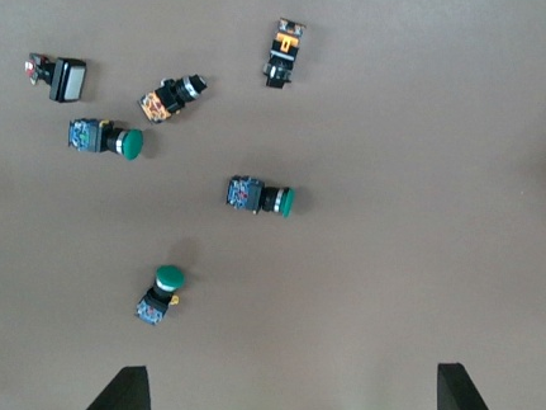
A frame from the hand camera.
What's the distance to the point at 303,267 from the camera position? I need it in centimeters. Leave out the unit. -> 65
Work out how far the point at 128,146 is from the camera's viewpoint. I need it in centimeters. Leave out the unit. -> 60
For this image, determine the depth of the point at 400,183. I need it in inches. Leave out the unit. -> 24
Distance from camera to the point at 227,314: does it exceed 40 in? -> No
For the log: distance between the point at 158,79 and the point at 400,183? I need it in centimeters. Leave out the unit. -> 32
